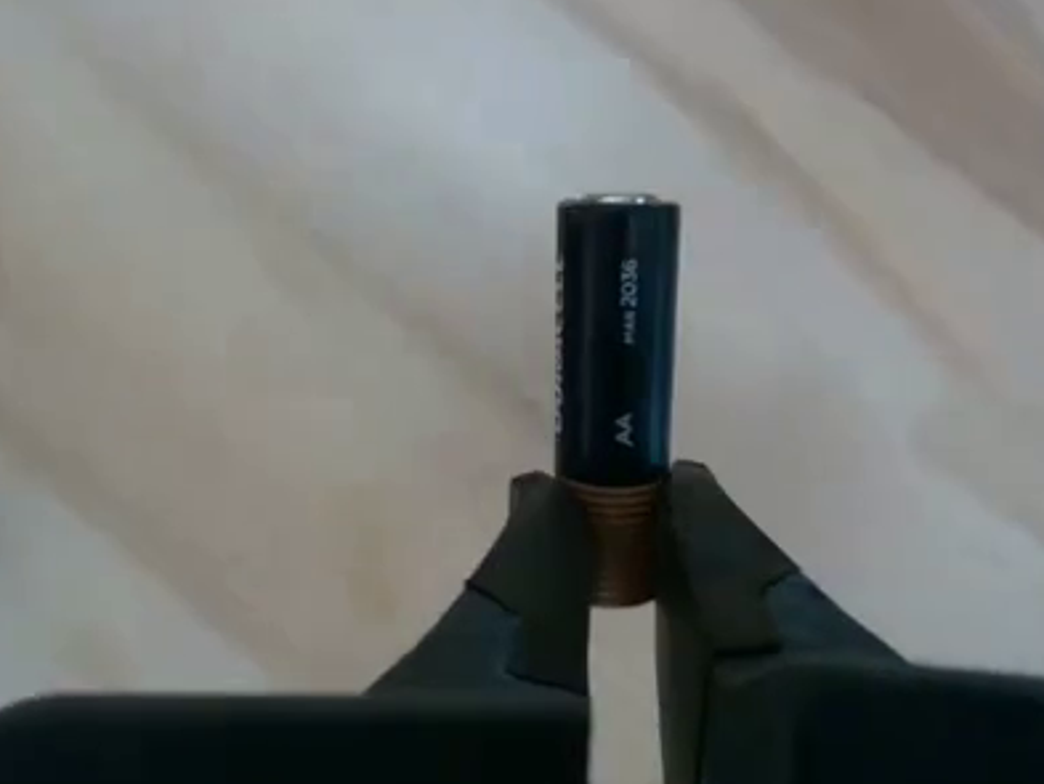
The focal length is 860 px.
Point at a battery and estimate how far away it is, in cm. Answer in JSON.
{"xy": [620, 229], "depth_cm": 9.3}
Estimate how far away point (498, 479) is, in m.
0.157
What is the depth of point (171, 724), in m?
0.035
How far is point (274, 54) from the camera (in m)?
0.153
